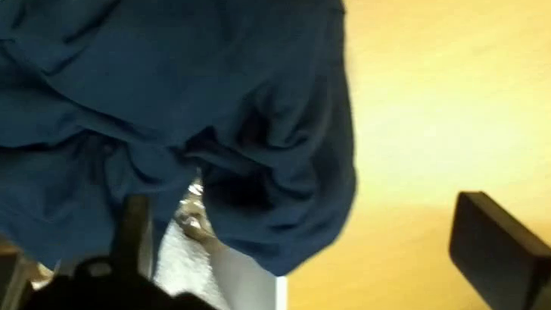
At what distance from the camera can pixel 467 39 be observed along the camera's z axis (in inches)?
18.99

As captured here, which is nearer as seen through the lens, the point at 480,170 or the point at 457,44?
the point at 457,44

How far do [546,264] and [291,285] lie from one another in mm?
537

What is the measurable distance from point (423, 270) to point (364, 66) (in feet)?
0.86

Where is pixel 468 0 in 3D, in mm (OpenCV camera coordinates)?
(152, -123, 464)

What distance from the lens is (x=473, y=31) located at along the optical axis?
0.48 metres

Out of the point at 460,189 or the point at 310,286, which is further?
the point at 310,286

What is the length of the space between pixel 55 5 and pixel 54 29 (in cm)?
1.2

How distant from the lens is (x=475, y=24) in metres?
0.48

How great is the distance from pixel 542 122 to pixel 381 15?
0.604ft

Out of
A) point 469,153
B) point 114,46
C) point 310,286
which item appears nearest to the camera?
point 114,46

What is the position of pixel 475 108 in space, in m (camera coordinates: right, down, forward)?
(0.176, -0.041, 0.520)

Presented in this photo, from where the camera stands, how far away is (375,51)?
0.49 metres

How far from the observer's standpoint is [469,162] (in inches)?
21.77

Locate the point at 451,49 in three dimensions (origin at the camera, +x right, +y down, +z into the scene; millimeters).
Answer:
(145, -88, 487)

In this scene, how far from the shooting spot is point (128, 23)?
25.9 cm

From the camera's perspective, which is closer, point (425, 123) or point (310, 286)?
point (425, 123)

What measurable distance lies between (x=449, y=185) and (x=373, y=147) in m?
0.09

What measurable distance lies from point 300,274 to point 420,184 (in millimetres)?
171

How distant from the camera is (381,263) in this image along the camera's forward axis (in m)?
0.63

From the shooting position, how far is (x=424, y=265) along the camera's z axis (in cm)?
62.9

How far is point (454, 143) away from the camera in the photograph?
540mm

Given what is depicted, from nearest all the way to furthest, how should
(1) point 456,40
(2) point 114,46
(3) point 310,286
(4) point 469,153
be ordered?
1. (2) point 114,46
2. (1) point 456,40
3. (4) point 469,153
4. (3) point 310,286
